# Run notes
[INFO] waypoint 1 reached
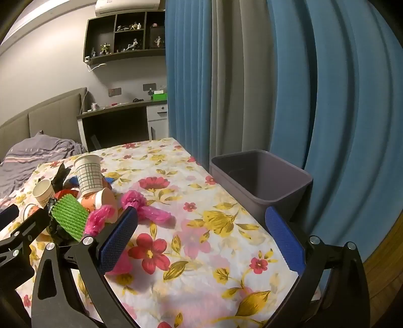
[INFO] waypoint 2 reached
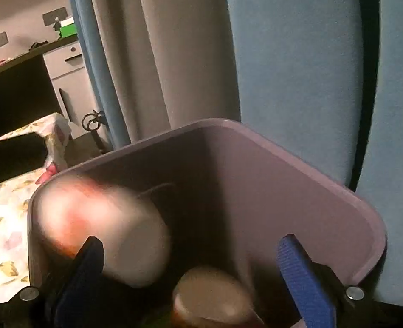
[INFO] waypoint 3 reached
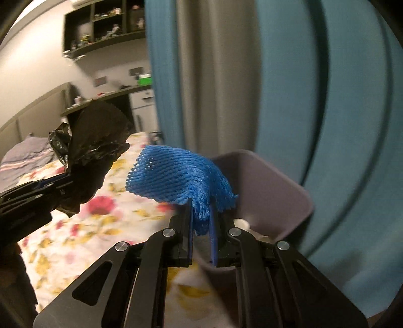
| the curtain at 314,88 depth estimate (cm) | 17.3 |
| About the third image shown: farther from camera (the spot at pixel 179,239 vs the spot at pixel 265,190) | spot at pixel 265,190 |
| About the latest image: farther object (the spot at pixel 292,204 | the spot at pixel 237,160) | spot at pixel 237,160 |
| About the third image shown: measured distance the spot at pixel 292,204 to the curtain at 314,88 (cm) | 22.3 |
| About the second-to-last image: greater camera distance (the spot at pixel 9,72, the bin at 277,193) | spot at pixel 9,72 |
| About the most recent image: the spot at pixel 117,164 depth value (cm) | 43.3 |
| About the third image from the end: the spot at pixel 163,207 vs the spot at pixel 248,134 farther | spot at pixel 248,134 |
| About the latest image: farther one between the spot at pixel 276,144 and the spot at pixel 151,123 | spot at pixel 151,123 |
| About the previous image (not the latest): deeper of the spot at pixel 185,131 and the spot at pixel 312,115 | spot at pixel 185,131 |
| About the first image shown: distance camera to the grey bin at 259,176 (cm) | 54.7 |
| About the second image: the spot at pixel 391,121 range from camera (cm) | 12.4 |
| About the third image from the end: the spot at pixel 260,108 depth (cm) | 47.8 |
